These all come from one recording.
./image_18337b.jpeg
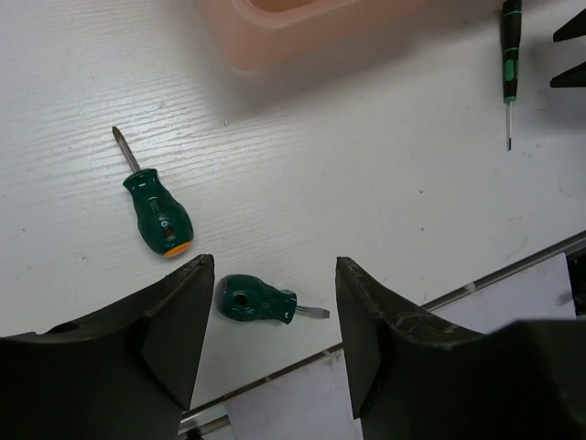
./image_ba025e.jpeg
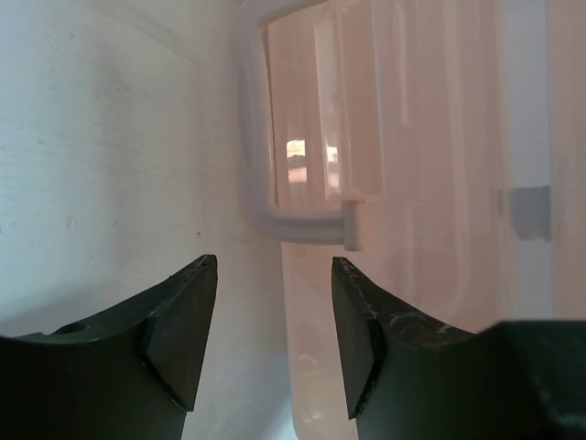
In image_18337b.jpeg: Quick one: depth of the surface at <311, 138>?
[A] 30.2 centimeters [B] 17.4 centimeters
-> [A] 30.2 centimeters
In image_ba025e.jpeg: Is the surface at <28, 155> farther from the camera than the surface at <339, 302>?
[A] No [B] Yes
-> [B] Yes
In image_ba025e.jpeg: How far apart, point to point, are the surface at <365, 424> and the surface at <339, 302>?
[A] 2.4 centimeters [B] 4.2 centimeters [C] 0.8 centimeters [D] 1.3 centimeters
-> [B] 4.2 centimeters
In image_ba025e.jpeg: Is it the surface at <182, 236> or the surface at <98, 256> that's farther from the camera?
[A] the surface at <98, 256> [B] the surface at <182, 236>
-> [B] the surface at <182, 236>
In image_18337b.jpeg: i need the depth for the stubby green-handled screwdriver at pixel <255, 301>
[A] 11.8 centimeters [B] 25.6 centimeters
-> [B] 25.6 centimeters
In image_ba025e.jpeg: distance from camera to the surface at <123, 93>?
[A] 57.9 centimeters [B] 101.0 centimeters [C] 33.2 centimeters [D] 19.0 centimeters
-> [D] 19.0 centimeters
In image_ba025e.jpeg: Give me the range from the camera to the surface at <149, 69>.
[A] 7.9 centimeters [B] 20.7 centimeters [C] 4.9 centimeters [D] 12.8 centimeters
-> [B] 20.7 centimeters
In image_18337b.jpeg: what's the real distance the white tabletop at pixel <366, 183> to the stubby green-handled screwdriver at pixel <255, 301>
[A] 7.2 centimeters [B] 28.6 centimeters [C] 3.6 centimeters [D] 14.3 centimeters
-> [D] 14.3 centimeters
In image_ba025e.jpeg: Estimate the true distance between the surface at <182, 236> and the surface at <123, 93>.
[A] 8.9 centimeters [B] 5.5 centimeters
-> [A] 8.9 centimeters
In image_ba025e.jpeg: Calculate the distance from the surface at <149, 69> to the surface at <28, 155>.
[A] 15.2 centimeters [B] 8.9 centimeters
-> [B] 8.9 centimeters
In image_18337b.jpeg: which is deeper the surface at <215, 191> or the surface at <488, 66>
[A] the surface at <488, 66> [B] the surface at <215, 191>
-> [A] the surface at <488, 66>
